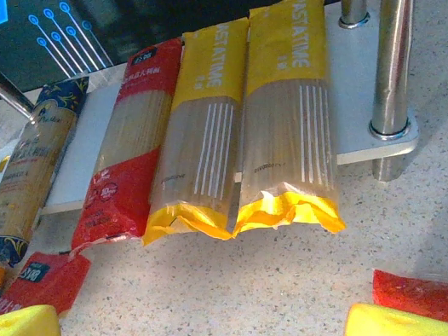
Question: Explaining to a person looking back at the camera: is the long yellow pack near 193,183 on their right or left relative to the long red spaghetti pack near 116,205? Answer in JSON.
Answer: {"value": "left"}

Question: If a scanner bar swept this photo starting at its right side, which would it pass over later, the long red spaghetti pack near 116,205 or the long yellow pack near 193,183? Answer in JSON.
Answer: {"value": "the long red spaghetti pack"}

